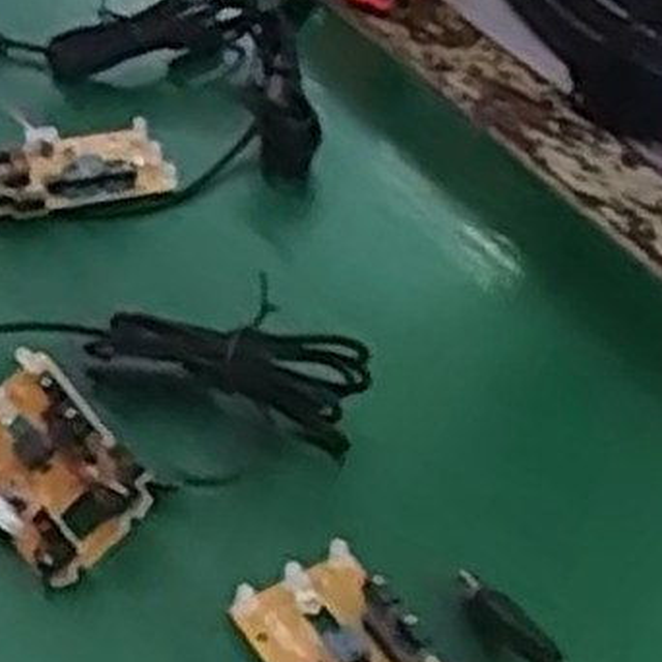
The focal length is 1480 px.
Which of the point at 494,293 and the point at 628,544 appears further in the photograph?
the point at 494,293

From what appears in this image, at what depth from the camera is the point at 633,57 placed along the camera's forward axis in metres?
0.695

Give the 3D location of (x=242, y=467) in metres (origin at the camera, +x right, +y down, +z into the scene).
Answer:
(-0.030, 0.047, 0.507)

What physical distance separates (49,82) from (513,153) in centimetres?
21.9

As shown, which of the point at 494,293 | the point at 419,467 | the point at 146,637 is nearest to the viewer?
the point at 146,637

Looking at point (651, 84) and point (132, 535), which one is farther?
point (651, 84)

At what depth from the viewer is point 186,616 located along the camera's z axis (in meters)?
0.460

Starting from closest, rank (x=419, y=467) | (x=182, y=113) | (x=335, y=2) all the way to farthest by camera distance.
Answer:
(x=419, y=467) → (x=182, y=113) → (x=335, y=2)

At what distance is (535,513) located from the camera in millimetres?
506

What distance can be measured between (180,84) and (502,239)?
0.180 meters

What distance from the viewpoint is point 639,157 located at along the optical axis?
0.664 m

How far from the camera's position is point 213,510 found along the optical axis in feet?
1.612

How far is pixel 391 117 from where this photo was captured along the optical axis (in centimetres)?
68.5

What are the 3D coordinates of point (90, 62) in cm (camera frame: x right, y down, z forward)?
(-11.3, -12.6, 69.2)

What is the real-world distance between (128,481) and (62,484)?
1.20 inches

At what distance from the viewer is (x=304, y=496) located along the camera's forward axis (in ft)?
1.656

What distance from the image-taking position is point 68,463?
1.584 ft

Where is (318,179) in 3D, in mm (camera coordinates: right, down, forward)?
(-5, -67, 646)

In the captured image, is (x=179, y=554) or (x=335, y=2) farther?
(x=335, y=2)

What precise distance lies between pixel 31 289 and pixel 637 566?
26.1cm

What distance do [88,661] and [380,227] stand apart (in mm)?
245

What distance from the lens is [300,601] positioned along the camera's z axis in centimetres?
46.1

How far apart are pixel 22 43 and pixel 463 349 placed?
280mm
